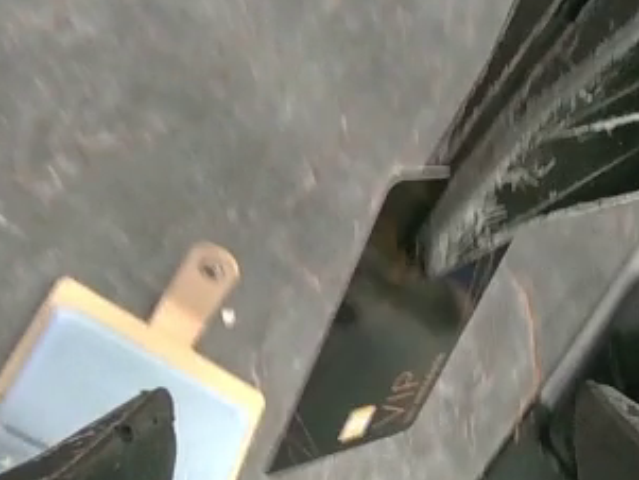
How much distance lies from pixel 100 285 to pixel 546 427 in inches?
10.48

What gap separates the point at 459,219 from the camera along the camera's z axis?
17.1 centimetres

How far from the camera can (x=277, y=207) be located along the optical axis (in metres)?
0.44

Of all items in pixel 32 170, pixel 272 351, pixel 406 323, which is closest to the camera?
pixel 406 323

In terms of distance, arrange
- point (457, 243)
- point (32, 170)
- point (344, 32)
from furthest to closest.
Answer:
point (344, 32)
point (32, 170)
point (457, 243)

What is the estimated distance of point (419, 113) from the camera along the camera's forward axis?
1.770 ft

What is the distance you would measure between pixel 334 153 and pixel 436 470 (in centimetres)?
18.6

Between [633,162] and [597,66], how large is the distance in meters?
0.04

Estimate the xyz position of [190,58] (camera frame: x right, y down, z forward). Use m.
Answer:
(-0.067, -0.095, 0.454)

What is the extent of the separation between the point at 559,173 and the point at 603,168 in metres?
0.02

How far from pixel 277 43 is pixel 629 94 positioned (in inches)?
13.43

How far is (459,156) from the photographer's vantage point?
0.17 metres

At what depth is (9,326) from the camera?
1.109 ft

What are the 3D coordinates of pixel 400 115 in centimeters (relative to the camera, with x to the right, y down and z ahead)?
(5.1, -7.8, 52.9)

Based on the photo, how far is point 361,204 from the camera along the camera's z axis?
47.5cm

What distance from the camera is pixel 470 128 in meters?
0.17

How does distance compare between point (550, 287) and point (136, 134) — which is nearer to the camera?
point (136, 134)

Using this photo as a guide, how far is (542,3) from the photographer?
167 mm

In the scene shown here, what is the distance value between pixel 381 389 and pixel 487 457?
0.26m

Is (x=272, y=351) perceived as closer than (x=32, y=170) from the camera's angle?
No

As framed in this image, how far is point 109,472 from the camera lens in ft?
0.38

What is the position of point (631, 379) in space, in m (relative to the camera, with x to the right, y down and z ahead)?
(0.193, 0.085, 0.495)

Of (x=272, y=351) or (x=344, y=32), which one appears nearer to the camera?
(x=272, y=351)
